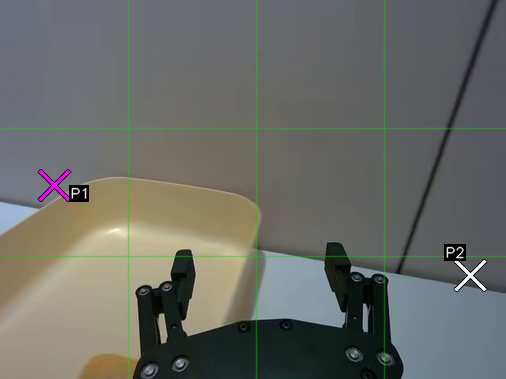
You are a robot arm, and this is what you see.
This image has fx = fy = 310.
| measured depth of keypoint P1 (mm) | 471 |
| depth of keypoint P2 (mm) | 384 |
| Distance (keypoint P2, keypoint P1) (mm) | 594 |
